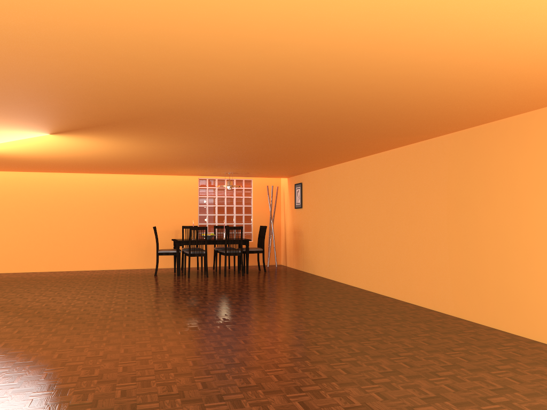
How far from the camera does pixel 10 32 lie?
2.05 m

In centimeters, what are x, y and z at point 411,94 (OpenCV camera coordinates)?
(90, -72, 309)

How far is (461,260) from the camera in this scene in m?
4.31

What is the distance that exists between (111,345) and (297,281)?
3.82 m

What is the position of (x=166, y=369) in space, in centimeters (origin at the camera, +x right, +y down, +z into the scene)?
(-64, 99, 285)

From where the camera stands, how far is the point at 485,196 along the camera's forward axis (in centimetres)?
402

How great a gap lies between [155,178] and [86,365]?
626cm

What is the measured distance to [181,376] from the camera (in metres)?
2.73

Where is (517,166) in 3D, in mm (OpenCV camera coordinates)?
(1902, -301, 3687)

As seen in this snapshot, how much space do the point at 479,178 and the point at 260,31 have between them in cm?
280

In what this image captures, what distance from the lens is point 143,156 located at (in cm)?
605

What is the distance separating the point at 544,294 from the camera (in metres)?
3.44

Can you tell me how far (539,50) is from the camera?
7.51 feet

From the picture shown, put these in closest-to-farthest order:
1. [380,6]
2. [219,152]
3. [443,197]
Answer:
[380,6]
[443,197]
[219,152]

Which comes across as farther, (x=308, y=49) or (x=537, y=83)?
(x=537, y=83)

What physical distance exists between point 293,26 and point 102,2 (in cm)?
76

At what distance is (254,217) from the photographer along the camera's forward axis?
943 cm

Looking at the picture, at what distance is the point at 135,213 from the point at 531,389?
7.45 meters

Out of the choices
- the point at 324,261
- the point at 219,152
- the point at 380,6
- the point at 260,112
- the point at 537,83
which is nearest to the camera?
the point at 380,6

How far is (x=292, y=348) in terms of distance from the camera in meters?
3.31

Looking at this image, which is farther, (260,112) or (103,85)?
(260,112)

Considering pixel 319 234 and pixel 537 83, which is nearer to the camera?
pixel 537 83

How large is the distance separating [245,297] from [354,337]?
2140mm
